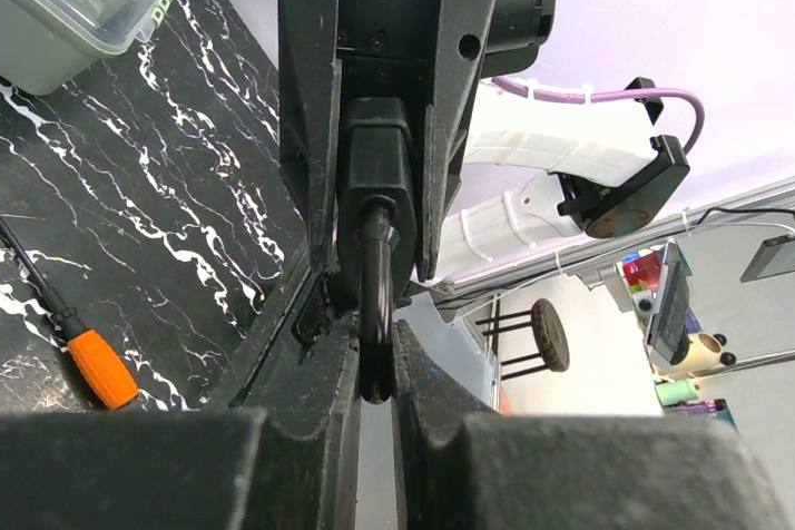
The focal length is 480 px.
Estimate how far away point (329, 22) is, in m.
0.16
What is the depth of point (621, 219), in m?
0.45
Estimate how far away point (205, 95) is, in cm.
58.5
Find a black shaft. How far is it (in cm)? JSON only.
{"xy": [7, 234], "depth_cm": 34.9}
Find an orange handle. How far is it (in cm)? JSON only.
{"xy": [108, 376], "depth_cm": 36.0}
